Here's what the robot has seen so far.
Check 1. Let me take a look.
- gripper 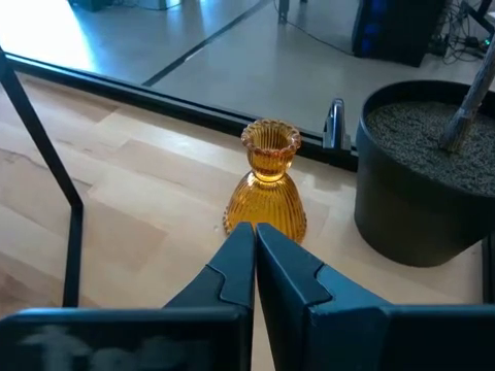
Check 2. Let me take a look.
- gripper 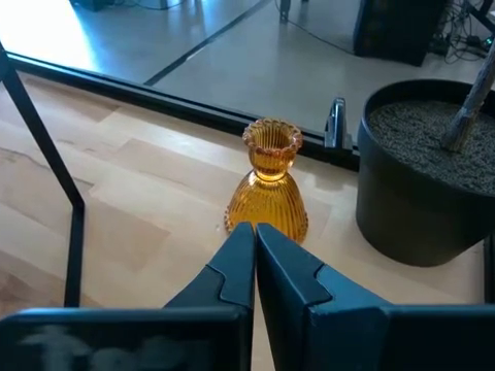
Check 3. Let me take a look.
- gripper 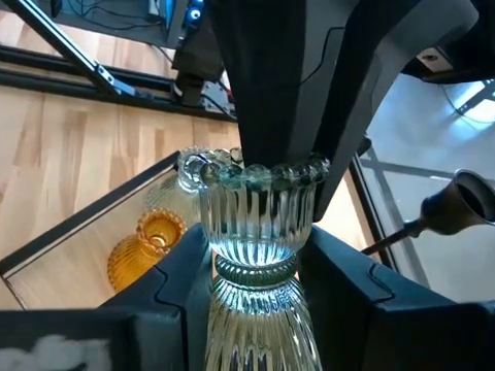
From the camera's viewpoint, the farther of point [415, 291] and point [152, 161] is point [152, 161].
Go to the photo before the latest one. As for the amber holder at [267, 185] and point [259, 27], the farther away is point [259, 27].
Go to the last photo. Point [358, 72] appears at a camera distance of 98 mm.
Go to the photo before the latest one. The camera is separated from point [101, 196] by 302 mm.
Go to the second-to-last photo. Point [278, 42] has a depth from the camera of 2526 mm.
